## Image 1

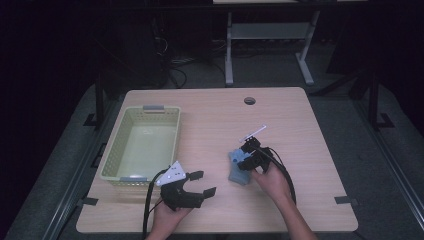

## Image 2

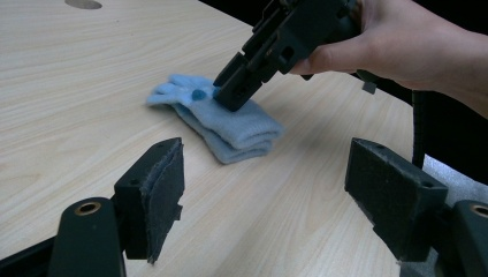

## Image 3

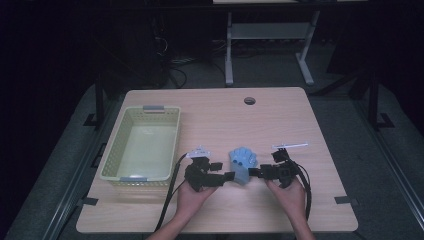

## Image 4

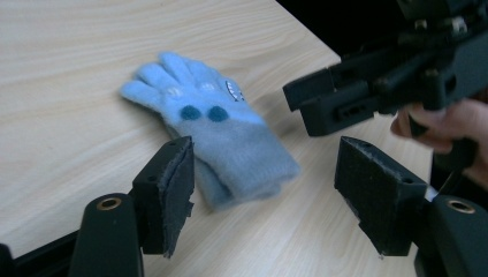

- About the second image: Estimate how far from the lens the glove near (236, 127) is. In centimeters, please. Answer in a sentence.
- The glove near (236, 127) has a depth from the camera of 20.6 centimeters.
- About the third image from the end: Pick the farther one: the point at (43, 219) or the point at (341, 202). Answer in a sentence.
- As for the point at (43, 219) and the point at (341, 202), the farther away is the point at (341, 202).
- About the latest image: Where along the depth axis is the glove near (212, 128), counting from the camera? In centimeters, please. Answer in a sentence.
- Measured from the camera, the glove near (212, 128) is 16.7 centimeters away.
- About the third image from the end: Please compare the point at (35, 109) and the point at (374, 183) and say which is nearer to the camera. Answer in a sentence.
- The point at (35, 109) and the point at (374, 183) differ in depth, and the closer of them is the point at (374, 183).
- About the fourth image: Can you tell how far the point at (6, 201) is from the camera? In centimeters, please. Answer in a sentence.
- The image puts the point at (6, 201) at a depth of 11.5 centimeters.
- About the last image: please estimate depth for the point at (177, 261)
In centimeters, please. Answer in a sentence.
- Measured from the camera, the point at (177, 261) is 13.1 centimeters away.
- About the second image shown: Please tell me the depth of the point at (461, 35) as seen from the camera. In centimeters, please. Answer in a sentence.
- The estimated depth of the point at (461, 35) from the camera is 16.9 centimeters.
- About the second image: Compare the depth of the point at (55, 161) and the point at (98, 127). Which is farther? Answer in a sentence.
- Depth comparison of the point at (55, 161) and the point at (98, 127): the farther is the point at (98, 127).
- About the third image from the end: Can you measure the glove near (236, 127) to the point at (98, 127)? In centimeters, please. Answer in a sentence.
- A straight line from the glove near (236, 127) to the point at (98, 127) would be 11.7 centimeters long.
